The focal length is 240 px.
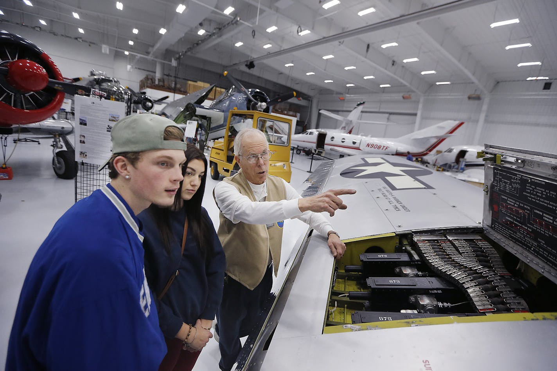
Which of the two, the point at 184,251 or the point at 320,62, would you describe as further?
the point at 320,62

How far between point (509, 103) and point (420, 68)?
502 centimetres

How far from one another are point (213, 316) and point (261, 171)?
0.86 m

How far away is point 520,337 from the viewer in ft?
3.16

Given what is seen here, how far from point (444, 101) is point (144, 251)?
19795 mm

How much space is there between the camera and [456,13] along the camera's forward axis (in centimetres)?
875

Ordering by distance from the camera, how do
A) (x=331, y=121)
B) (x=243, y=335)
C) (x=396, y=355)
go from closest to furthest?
(x=396, y=355) < (x=243, y=335) < (x=331, y=121)

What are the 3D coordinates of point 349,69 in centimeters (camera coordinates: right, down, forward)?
(484, -790, 1667)

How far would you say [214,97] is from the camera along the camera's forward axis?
65.3 ft

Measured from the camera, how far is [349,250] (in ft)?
6.45

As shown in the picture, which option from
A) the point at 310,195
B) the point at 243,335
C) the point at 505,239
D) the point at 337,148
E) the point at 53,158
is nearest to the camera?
the point at 505,239

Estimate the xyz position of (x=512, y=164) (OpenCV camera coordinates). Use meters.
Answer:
(1.29, -0.11, 1.35)

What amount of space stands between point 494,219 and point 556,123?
1595cm

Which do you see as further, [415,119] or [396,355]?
[415,119]

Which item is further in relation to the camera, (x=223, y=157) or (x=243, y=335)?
(x=223, y=157)

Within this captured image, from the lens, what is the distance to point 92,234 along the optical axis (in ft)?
2.13

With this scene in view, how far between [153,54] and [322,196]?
24001mm

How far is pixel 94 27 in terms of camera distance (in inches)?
692

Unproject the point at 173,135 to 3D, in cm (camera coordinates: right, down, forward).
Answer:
(-36, -17, 84)

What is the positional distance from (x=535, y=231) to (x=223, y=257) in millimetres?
1646

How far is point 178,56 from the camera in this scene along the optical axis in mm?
19625

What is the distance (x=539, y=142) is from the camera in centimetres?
1248

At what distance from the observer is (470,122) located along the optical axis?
1495cm
